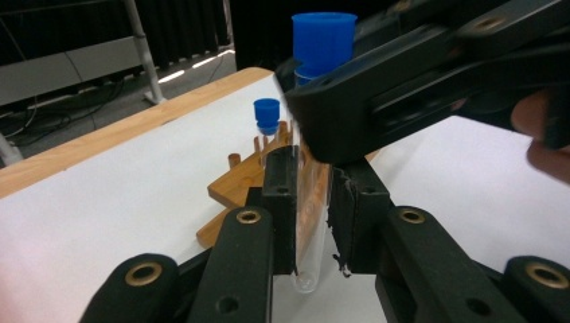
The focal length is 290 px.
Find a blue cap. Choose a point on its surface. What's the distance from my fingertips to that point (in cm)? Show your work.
Where the fingertips would meet: at (311, 167), depth ≈ 11.2 cm
Blue cap: at (266, 105), depth ≈ 18.0 cm
Ahead = object depth − fingertip depth = 18.0 − 11.2 = 6.8 cm
Right of the fingertips ≈ -2.1 cm
Down from the fingertips ≈ -3.7 cm
Total distance = √(ahead² + right² + down²) = √(6.8² + (-2.1)² + (-3.7)²) = 8.0 cm
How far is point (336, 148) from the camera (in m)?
0.08
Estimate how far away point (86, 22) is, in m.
1.63
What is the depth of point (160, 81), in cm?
203.1
